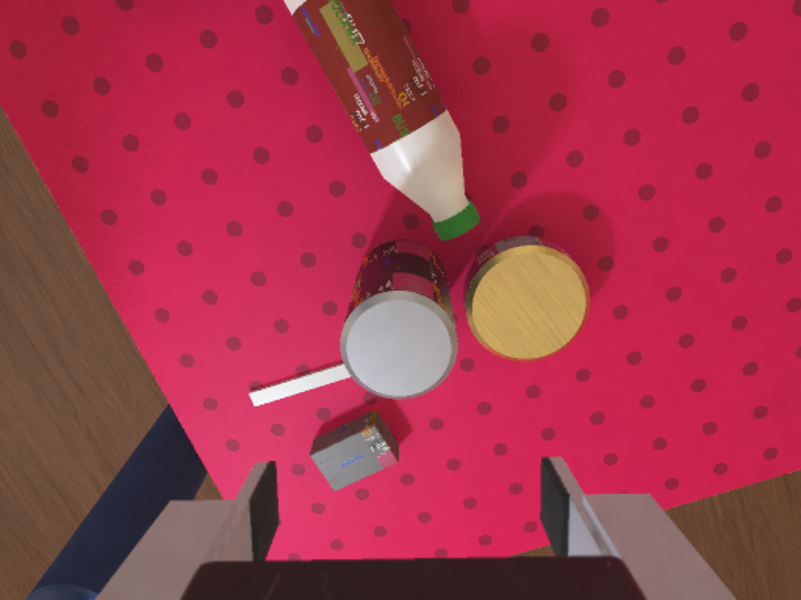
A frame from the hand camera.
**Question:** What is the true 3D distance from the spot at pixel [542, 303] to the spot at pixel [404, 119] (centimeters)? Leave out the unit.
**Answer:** 16

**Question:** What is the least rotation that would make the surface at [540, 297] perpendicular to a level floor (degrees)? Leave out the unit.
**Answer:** 90

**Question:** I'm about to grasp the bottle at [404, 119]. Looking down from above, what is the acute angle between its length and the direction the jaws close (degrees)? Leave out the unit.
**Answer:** 62

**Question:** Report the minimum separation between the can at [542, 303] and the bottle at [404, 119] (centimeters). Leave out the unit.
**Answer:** 3

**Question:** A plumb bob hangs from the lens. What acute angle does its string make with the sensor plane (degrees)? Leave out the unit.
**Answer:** 71

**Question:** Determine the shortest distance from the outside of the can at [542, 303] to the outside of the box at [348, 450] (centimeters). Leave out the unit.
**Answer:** 10

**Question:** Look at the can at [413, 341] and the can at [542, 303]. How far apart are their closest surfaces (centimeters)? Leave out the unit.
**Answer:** 1

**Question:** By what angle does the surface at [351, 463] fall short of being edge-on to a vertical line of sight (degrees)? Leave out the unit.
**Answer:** 90

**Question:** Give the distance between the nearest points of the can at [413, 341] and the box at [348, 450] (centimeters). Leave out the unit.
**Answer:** 7

